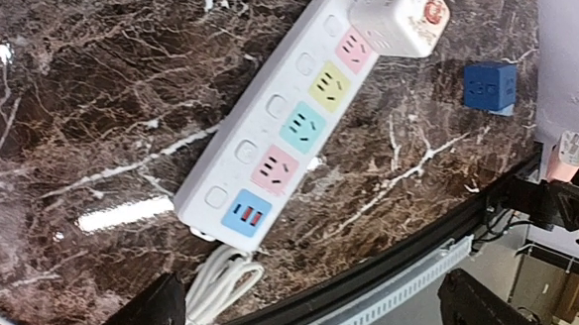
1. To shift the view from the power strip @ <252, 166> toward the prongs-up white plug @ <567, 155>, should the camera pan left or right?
right
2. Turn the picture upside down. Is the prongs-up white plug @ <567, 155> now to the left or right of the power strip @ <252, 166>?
left
